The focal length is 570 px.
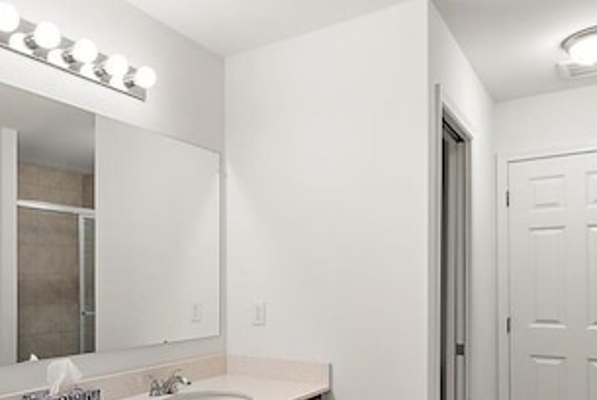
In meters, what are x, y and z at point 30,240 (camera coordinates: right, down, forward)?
(-0.91, 0.13, 1.83)

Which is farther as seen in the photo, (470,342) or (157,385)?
(470,342)

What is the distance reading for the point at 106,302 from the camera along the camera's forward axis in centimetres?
212

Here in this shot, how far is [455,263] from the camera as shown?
123 inches

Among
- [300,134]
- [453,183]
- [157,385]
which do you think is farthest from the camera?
[453,183]

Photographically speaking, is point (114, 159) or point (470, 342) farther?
point (470, 342)

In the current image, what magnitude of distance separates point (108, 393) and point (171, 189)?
36.2 inches

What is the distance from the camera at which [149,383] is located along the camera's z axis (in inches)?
86.5

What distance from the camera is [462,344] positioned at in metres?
3.04

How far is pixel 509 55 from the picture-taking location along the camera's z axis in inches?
122

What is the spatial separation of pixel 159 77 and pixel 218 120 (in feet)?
1.34

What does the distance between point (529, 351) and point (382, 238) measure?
1.73m

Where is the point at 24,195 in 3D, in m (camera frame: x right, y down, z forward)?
(-0.92, -0.02, 1.83)

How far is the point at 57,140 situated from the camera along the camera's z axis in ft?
6.39

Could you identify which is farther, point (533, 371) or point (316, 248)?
point (533, 371)

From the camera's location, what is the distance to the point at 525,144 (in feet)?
12.2

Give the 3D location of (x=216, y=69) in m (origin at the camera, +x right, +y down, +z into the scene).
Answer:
(-0.41, -0.61, 2.82)

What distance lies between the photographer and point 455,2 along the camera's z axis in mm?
2517

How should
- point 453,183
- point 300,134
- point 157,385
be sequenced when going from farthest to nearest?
point 453,183 > point 300,134 > point 157,385

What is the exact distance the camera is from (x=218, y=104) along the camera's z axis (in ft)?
9.21

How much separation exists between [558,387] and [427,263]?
1761 mm

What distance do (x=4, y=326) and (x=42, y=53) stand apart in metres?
0.92

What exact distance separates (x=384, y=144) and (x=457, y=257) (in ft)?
3.33
